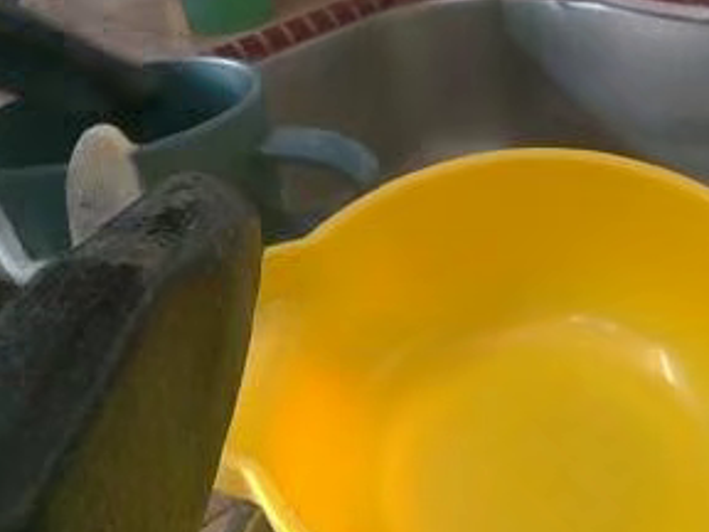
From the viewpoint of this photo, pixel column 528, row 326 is 21.9 cm away.
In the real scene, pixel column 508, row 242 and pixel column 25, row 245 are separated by 11.5 cm, point to point.
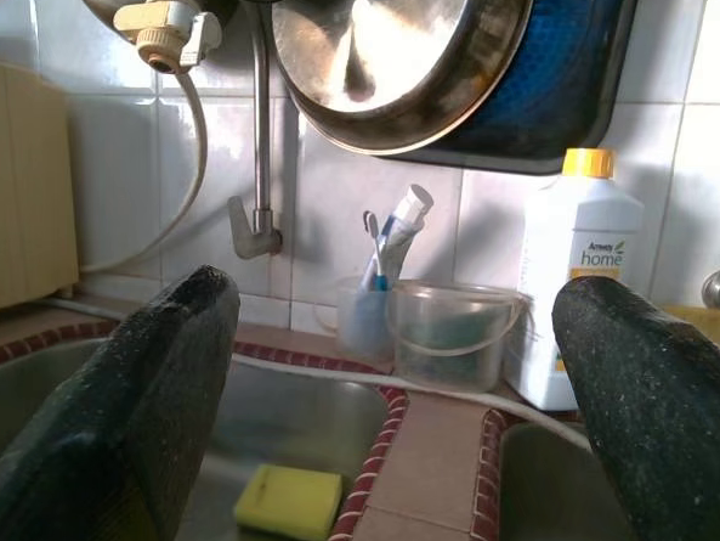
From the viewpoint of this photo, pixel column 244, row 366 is 52.5 cm away.
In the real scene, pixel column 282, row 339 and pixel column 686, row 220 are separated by 43.7 cm, point to point.
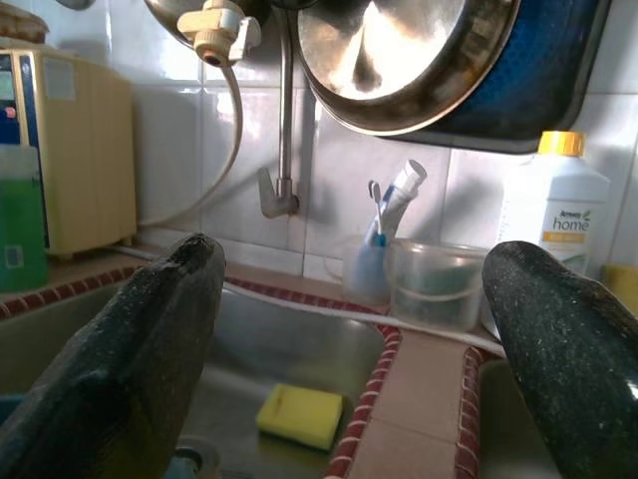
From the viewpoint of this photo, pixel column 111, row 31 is 67.2 cm away.
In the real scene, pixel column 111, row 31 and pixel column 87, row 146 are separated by 23.8 cm, point to point.
